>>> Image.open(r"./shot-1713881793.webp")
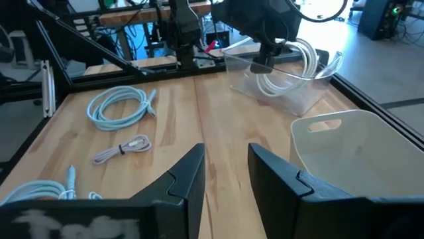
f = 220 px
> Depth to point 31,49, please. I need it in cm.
55.2 centimetres
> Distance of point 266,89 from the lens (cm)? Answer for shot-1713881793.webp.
49.9 centimetres
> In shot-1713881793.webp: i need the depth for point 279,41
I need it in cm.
43.5 centimetres
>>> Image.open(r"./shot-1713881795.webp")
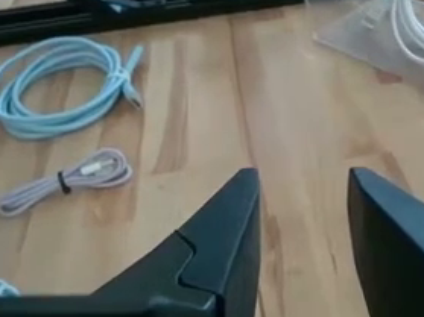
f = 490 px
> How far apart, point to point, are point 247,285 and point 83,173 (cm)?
37.3 centimetres
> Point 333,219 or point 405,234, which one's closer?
Point 405,234
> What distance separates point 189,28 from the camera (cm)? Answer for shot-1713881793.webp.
56.5 centimetres
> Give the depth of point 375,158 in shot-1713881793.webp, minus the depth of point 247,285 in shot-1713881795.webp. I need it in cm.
25.3 centimetres
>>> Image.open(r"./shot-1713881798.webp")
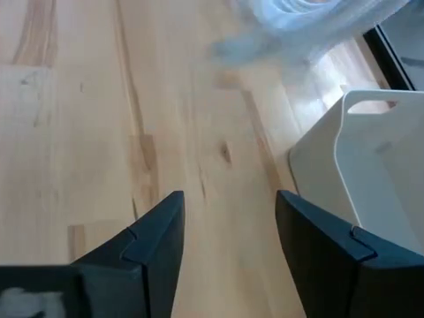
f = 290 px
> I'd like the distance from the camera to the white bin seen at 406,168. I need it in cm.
29.5 centimetres
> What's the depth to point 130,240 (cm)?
6.8 centimetres
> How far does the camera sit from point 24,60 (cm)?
22.2 centimetres
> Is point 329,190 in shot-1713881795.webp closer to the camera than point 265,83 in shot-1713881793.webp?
Yes
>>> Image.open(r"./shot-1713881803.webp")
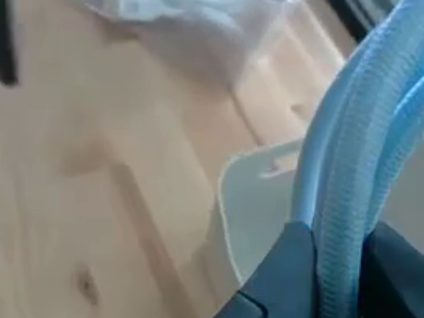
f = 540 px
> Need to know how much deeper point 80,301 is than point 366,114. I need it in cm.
21.3 centimetres
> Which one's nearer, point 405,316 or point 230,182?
Point 405,316
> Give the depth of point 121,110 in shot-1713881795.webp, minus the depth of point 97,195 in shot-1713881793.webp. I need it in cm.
18.2 centimetres
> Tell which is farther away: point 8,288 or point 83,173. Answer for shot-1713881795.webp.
Point 83,173
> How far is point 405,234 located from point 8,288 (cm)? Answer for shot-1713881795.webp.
34.2 centimetres
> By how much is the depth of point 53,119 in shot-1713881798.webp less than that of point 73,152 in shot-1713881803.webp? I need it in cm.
13.7 centimetres
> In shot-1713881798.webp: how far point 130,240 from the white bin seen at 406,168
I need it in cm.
31.5 centimetres
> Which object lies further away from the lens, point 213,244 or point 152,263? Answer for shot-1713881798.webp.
Point 213,244
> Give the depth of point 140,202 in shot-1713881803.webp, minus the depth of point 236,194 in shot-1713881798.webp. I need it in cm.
9.9 centimetres
